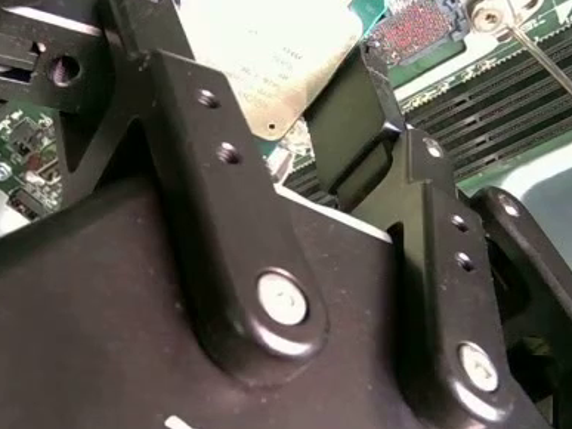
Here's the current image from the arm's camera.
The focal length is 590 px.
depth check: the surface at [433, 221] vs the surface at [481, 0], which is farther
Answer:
The surface at [481, 0] sits farther back.
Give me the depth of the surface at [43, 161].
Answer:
Roughly 8.3 inches from the viewpoint.
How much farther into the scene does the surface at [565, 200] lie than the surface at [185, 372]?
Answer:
Roughly 5.8 inches.
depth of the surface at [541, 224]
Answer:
The camera is 8.3 inches from the surface at [541, 224].
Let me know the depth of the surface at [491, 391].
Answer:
The camera is 3.2 inches from the surface at [491, 391].
